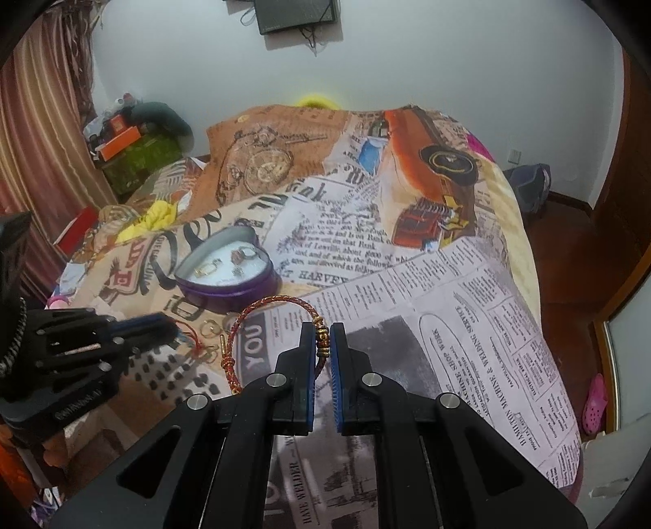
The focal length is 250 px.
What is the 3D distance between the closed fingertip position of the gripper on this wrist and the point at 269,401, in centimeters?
6.2

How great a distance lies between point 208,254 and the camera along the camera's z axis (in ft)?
0.868

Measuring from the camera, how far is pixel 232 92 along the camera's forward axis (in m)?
1.179

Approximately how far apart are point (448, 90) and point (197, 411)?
59.52 inches

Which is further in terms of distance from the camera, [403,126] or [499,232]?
[403,126]

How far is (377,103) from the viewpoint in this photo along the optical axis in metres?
1.124

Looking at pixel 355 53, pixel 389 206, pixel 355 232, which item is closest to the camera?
pixel 355 232

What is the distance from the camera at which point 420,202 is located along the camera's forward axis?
0.425 meters

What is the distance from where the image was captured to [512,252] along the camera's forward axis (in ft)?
1.171

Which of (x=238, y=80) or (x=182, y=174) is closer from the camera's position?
(x=182, y=174)

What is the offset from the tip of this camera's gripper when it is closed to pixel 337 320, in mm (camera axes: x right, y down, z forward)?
(16, 6, 76)

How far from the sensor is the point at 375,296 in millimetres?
220

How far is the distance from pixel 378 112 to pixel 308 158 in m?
0.372

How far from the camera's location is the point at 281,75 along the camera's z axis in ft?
3.541

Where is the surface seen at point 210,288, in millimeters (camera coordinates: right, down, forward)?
(-95, 18, 210)

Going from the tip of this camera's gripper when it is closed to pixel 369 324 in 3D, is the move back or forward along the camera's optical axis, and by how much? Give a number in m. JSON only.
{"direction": "forward", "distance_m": 0.069}

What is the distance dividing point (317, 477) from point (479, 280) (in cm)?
21.4

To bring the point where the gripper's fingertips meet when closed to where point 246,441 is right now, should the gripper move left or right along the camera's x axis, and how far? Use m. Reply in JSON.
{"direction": "left", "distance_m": 0.020}

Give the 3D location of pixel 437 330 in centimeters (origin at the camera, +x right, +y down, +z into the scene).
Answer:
(9.5, 4.9, 17.9)

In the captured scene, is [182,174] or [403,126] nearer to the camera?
[403,126]

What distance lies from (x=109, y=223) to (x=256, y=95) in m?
1.057

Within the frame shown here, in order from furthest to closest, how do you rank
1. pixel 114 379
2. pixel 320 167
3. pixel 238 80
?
pixel 238 80 → pixel 320 167 → pixel 114 379

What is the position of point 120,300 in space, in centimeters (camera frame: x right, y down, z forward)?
(-26.9, 4.4, 26.4)

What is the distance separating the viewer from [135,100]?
3.514 feet

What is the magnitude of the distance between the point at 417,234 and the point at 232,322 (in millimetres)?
215

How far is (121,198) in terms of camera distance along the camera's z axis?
1390mm

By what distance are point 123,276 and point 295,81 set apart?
1325 mm
